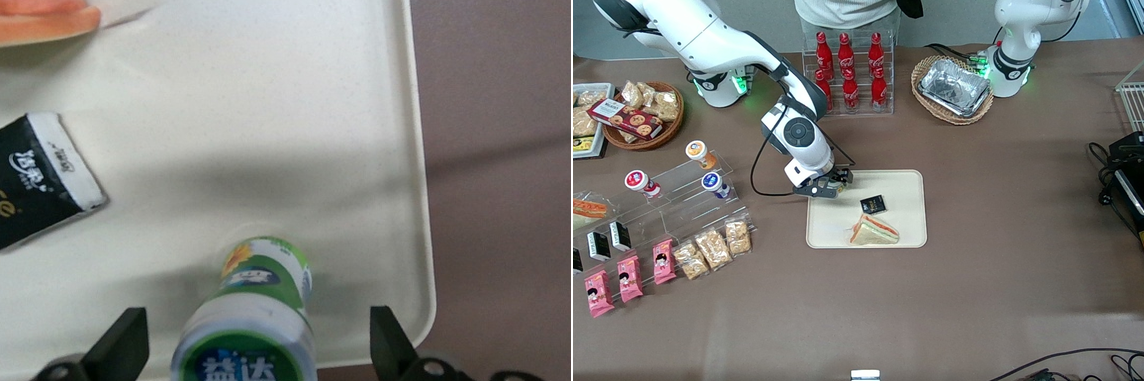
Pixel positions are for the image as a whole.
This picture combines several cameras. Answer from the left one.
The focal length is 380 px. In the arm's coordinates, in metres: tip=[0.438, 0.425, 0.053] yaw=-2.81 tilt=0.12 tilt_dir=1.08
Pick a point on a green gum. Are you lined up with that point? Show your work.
Green gum: pixel (253, 337)
Where the gripper would land: (262, 310)
Gap right in the picture ≈ 0.002 m
Gap up in the picture ≈ 0.009 m (measured in the arm's xy plane; from this camera angle, the point appears below the landing spot)
Picture right, in the arm's axes = (cos(yaw), sin(yaw)) = (cos(-2.81), sin(-2.81)) = (-0.946, -0.326)
Picture up, in the arm's axes = (-sin(yaw), cos(yaw)) = (0.326, -0.946)
Move = gap right · picture right + gap up · picture up = 0.002 · (-0.946, -0.326) + 0.009 · (0.326, -0.946) = (0.001, -0.009) m
Target = tip + move = (0.438, 0.425) + (0.001, -0.009) = (0.439, 0.416) m
Distance to move = √(0.001² + (-0.009)²) = 0.009 m
Lined up (within 0.02 m)? 0.009 < 0.02, so yes
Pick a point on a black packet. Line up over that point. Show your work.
Black packet: pixel (25, 184)
Where the gripper would land: (262, 310)
Gap right in the picture ≈ -0.122 m
Gap up in the picture ≈ 0.046 m
Picture right, in the arm's axes = (cos(yaw), sin(yaw)) = (cos(-2.81), sin(-2.81)) = (-0.946, -0.326)
Picture up, in the arm's axes = (-sin(yaw), cos(yaw)) = (0.326, -0.946)
Move = gap right · picture right + gap up · picture up = -0.122 · (-0.946, -0.326) + 0.046 · (0.326, -0.946) = (0.130, -0.004) m
Target = tip + move = (0.438, 0.425) + (0.130, -0.004) = (0.568, 0.421) m
Distance to move = √(0.130² + (-0.004)²) = 0.130 m
Lined up before the move (within 0.02 m)? 0.130 ≥ 0.02, so no
